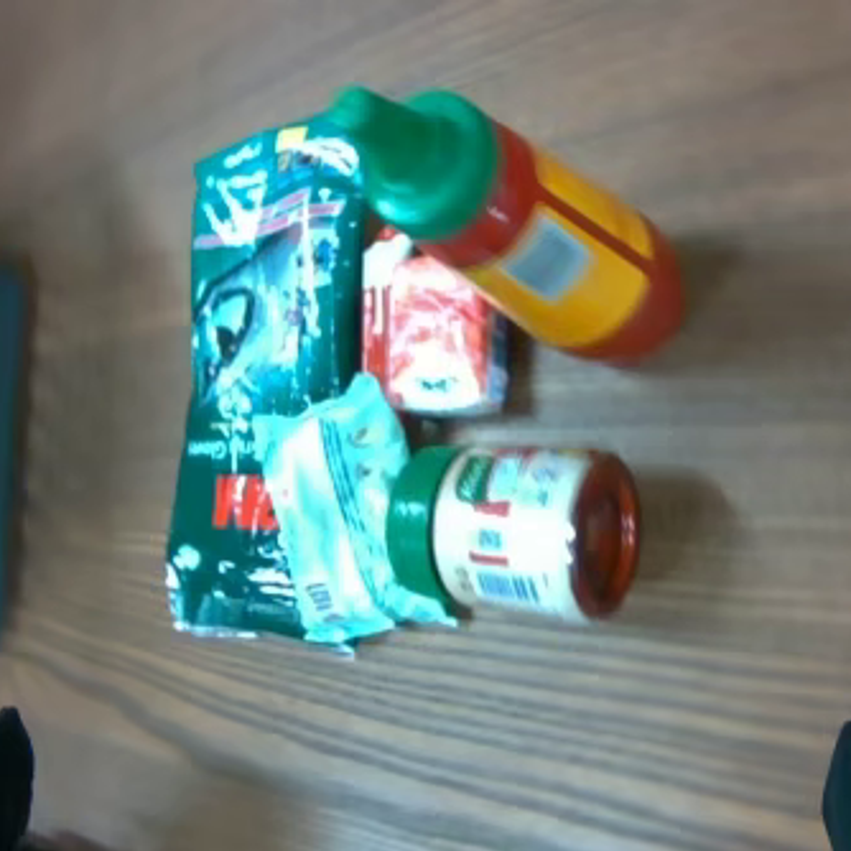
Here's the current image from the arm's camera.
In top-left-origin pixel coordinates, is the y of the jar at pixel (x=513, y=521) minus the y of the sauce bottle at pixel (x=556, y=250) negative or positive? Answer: positive
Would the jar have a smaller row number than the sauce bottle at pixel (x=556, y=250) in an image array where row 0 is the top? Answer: no
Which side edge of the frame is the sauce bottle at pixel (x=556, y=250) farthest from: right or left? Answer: left
